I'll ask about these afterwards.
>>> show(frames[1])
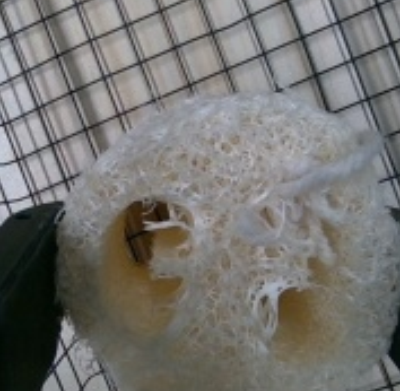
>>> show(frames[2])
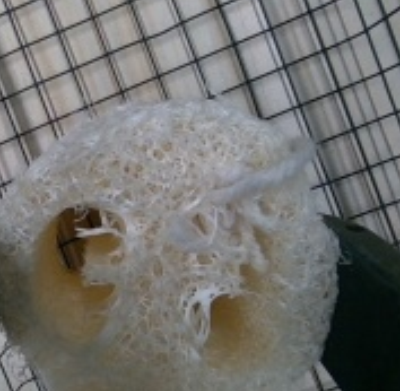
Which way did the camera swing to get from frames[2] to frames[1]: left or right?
Left
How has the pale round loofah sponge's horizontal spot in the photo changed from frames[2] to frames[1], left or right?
Right
